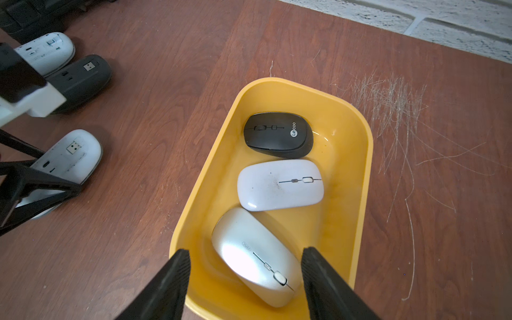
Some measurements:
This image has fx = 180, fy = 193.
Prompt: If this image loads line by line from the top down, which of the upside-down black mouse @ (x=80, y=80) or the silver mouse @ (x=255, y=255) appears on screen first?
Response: The upside-down black mouse

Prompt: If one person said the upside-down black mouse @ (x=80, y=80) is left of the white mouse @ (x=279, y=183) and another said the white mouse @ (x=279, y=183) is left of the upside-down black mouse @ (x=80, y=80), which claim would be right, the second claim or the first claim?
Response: The first claim

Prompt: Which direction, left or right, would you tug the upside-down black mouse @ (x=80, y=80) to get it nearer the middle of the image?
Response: Right

